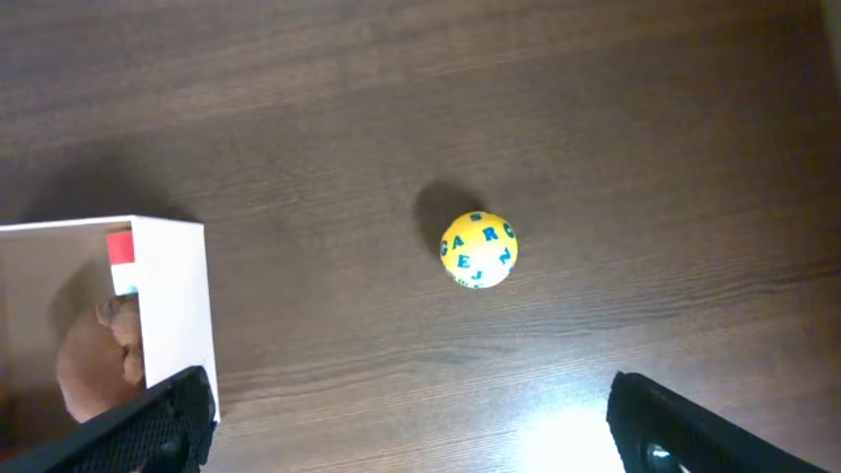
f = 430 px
(1) Where does the ball at (480,238) sit laterally compared with the fingertips?
Solution: right 5.0 cm
(2) How far is the brown toy at (100,375) laterally from where the fingertips are?
Solution: left 24.7 cm
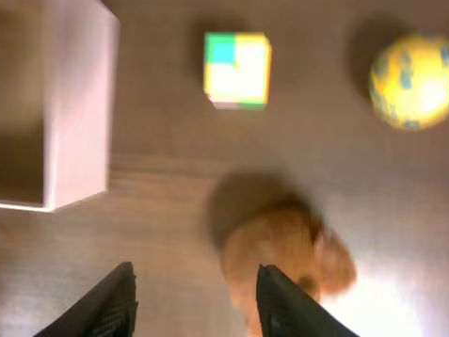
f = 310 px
(3) Where does the multicoloured cube at (236,51) sit laterally compared with the fingertips?
Solution: right 3.0 cm
(4) How far is the fuzzy brown plush animal at (284,238) laterally from where the fingertips are?
Solution: right 7.2 cm
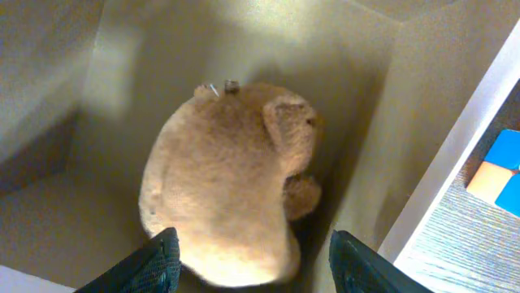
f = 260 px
(5) Where does the multicoloured cube at (493,185) sit laterally compared with the fingertips?
Solution: right 16.0 cm
(6) How far is the tan plush toy at (226,188) laterally from where the fingertips are?
Solution: left 1.5 cm
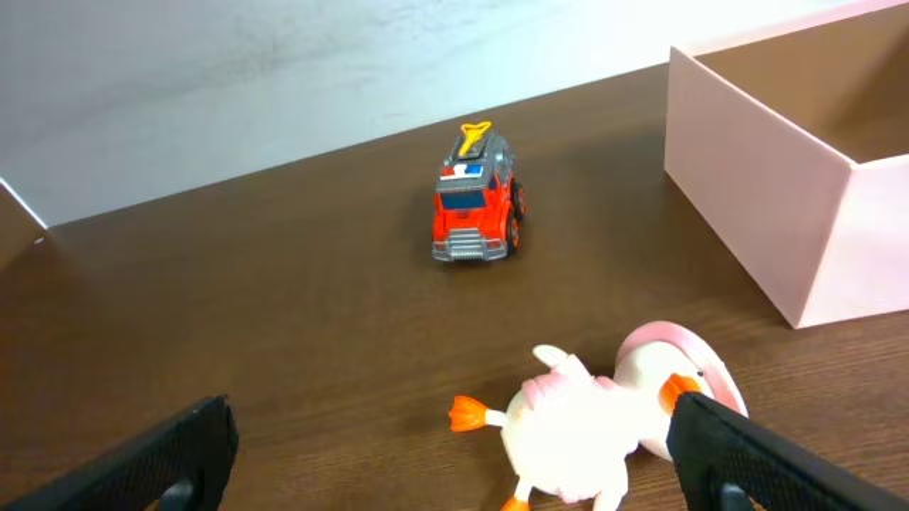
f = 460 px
(7) Where does the pink-and-white duck toy at (578,419) sit laterally compared with the fingertips?
Solution: right 5.2 cm
(8) How far is the red toy fire truck at (480,207) laterally from where the fingertips are?
Solution: right 1.8 cm
